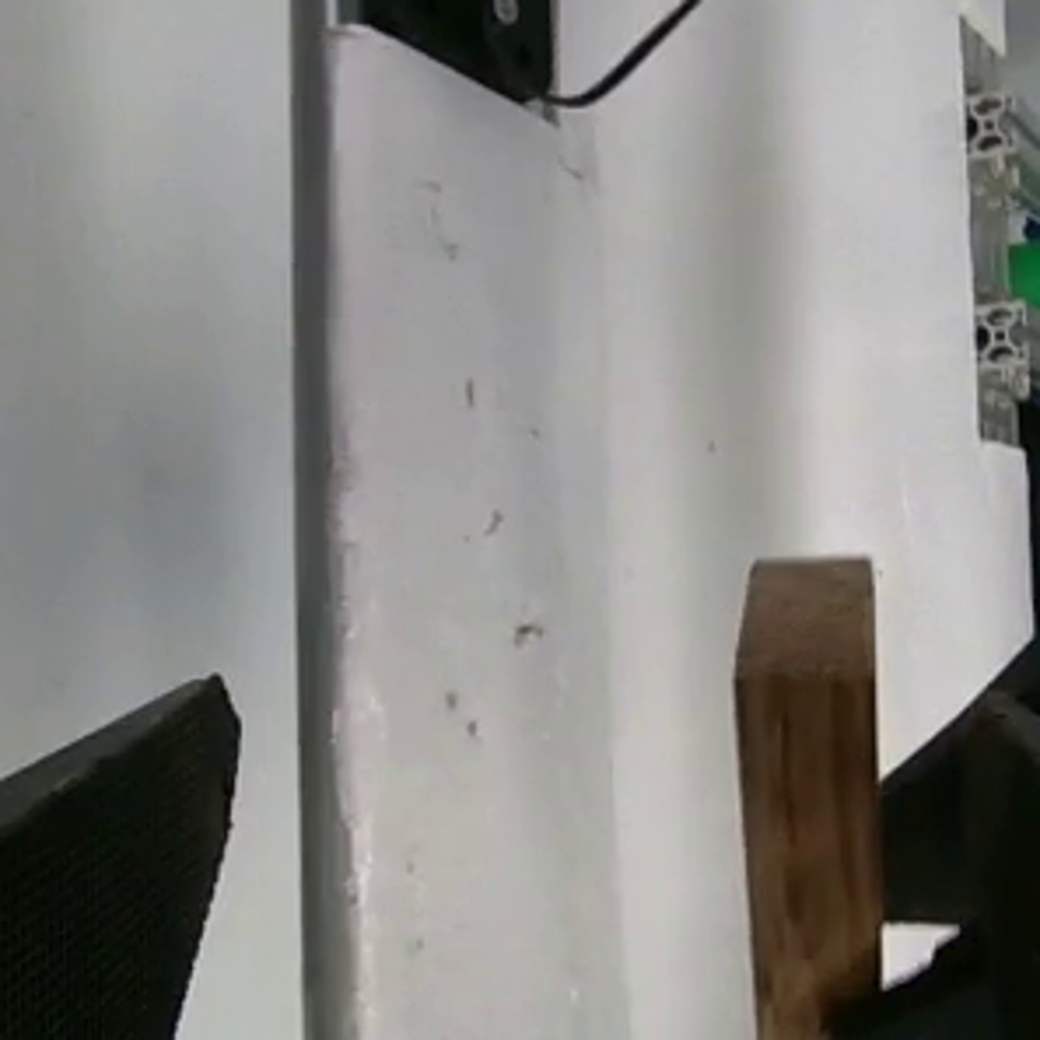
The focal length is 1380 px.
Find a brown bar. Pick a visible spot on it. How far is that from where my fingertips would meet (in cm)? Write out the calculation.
Where the fingertips would meet: at (591, 714), depth ~ 14.9 cm
Brown bar: at (810, 611), depth ~ 15.6 cm
Ahead = object depth - fingertip depth = 15.6 - 14.9 = 0.7 cm
Right of the fingertips ~ 2.5 cm
Down from the fingertips ~ -1.1 cm
Distance = sqrt(ahead**2 + right**2 + down**2) = sqrt(0.7**2 + 2.5**2 + (-1.1)**2) = 2.8 cm
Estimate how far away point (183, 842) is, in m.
0.133
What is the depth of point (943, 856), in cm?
18.3
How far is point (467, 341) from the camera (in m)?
0.358
